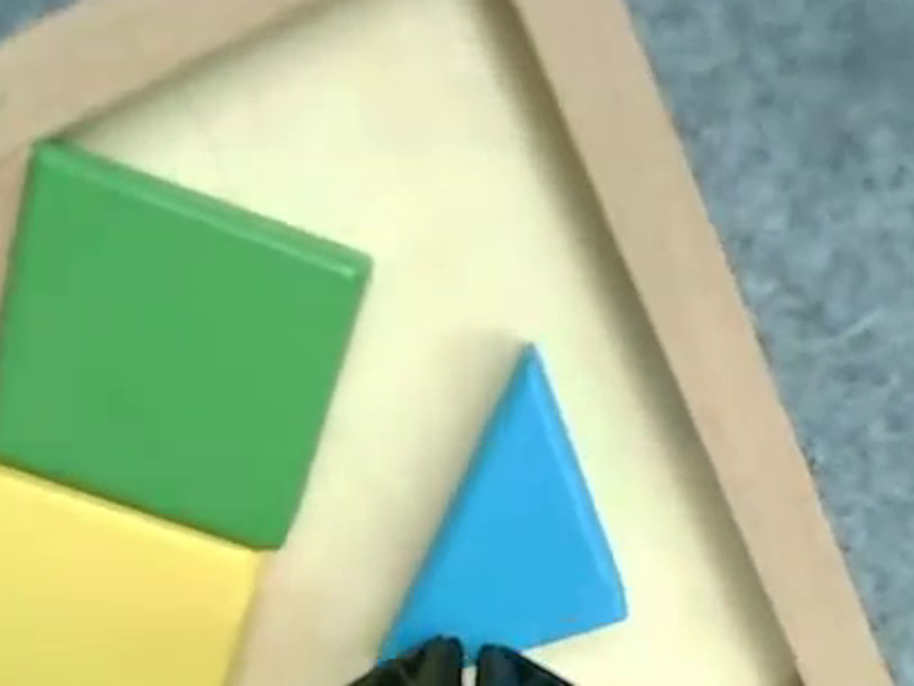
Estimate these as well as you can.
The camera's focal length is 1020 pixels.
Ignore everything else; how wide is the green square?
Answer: 3.5 centimetres
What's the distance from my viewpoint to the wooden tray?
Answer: 10.9 centimetres
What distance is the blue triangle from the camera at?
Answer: 12.1 centimetres
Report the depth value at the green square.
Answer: 10.9 centimetres
